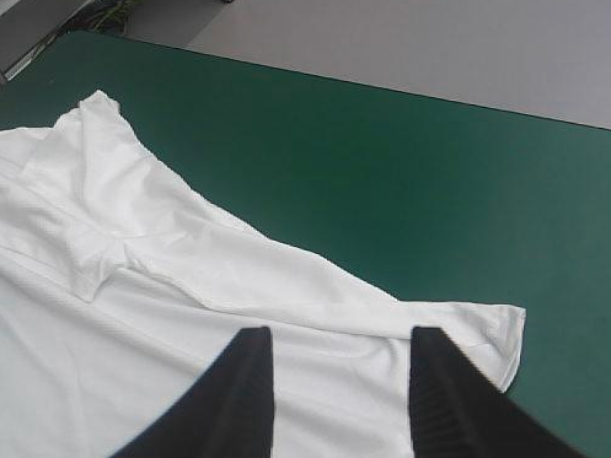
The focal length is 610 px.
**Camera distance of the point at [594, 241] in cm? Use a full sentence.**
The camera is separated from the point at [594, 241] by 57.8 centimetres.

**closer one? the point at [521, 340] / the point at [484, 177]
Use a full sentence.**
For the point at [521, 340] versus the point at [484, 177], closer to the camera is the point at [521, 340].

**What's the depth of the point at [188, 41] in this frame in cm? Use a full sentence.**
The point at [188, 41] appears at a camera distance of 248.8 centimetres.

